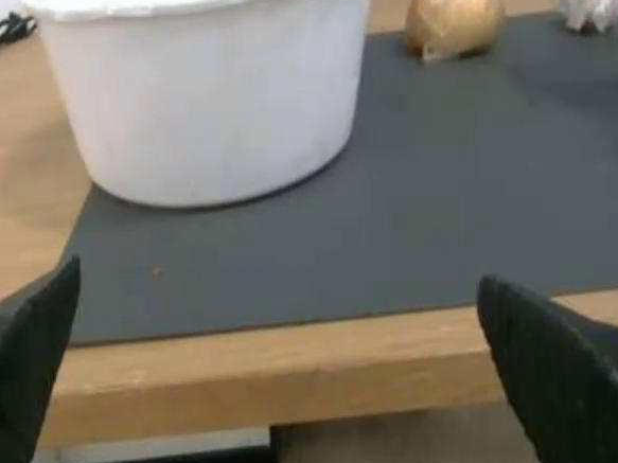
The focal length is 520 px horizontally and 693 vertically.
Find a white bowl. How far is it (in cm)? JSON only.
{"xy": [204, 54], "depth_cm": 24.3}
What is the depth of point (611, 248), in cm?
22.5
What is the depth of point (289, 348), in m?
0.21
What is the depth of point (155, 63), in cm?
24.5
